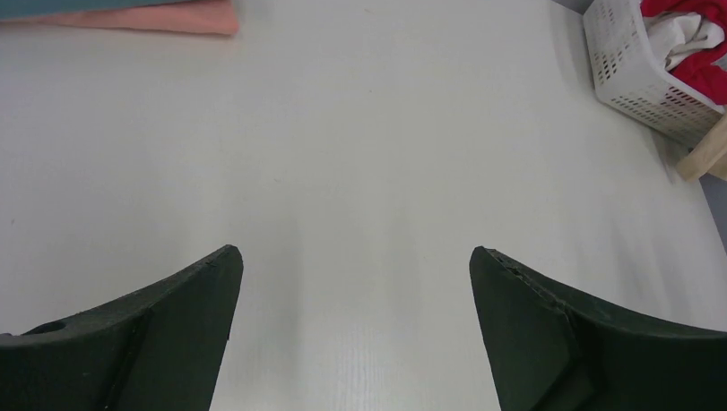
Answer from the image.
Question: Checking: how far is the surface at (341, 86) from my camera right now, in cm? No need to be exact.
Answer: 40

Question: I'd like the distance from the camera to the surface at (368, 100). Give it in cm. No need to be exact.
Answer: 40

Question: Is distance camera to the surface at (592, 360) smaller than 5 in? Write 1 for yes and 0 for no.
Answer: 1

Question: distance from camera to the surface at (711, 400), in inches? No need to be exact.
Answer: 2

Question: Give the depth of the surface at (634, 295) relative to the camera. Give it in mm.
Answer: 482

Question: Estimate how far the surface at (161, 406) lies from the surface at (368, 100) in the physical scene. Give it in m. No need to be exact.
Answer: 0.36

